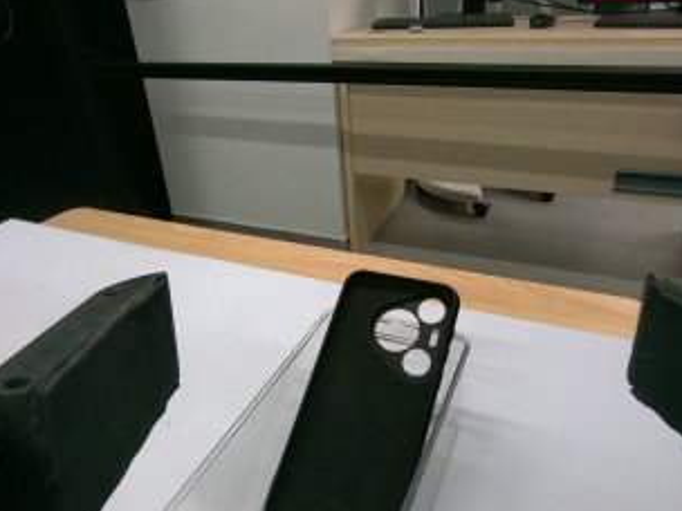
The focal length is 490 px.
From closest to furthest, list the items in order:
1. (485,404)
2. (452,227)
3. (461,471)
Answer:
(461,471)
(485,404)
(452,227)

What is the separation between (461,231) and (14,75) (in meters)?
1.515

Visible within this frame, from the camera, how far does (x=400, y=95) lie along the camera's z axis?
1.426 meters

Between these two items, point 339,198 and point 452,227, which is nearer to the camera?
point 339,198

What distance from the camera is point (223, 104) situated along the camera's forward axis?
1.667 metres

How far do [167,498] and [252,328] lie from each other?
0.550 feet

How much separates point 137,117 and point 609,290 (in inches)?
62.15

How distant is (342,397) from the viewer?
0.970 ft

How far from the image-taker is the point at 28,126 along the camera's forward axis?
1400 millimetres

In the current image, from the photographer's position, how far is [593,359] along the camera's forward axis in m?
0.374

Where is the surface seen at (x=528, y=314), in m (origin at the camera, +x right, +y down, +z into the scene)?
(0.181, 0.057, 0.462)

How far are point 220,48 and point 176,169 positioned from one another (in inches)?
22.25

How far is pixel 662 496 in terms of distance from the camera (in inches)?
10.75

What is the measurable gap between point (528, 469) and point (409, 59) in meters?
1.256

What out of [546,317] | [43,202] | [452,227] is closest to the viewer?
[546,317]

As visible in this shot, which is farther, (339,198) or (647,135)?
(339,198)

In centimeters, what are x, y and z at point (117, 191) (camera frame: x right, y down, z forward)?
(-74.1, -21.2, 164.4)

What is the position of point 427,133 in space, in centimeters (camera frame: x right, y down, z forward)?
(26.0, -36.6, 145.7)

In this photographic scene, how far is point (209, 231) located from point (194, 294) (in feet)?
0.621

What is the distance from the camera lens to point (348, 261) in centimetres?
57.4

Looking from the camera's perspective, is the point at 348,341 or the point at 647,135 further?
the point at 647,135

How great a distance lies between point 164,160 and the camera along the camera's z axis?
6.290ft

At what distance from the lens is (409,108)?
56.58 inches
